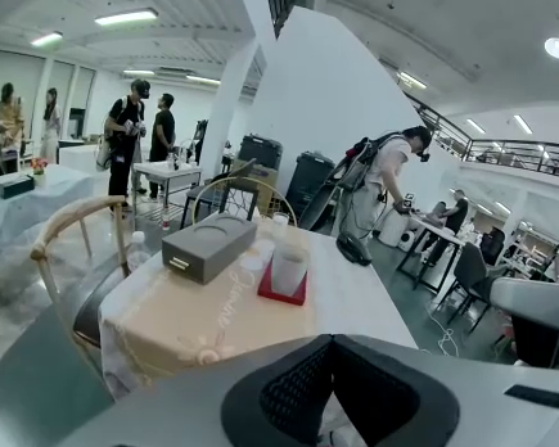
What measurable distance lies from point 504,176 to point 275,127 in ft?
16.963

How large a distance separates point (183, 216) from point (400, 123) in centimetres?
365.7

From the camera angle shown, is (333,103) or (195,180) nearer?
(195,180)

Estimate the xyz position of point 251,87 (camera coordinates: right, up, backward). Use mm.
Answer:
(-713, 2861, -3819)

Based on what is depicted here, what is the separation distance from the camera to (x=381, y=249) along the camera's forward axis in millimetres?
2749

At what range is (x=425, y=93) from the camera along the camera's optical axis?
12.436 feet

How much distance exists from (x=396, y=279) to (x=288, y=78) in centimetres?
337.2

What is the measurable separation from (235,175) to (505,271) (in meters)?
3.434

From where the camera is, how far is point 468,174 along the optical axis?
3.477 metres

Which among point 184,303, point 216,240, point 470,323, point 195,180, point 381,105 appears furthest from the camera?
point 381,105

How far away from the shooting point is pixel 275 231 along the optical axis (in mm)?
672

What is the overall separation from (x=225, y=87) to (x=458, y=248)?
347.2 cm

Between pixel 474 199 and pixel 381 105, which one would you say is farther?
pixel 474 199

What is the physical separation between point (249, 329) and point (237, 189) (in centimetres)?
46.5

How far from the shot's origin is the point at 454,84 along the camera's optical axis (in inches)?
115.72

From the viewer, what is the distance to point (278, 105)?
292.2cm

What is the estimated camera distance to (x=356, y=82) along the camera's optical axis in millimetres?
2714

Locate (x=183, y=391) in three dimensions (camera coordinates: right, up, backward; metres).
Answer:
(-0.038, -0.058, -0.055)

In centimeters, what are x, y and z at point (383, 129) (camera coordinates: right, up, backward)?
(175.0, 173.8, -295.1)

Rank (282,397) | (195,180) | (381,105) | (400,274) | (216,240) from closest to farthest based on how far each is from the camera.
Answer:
(282,397) < (216,240) < (400,274) < (195,180) < (381,105)

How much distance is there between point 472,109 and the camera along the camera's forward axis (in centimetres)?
293.3

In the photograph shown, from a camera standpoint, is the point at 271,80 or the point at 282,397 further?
the point at 271,80

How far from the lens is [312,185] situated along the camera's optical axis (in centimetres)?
275.7
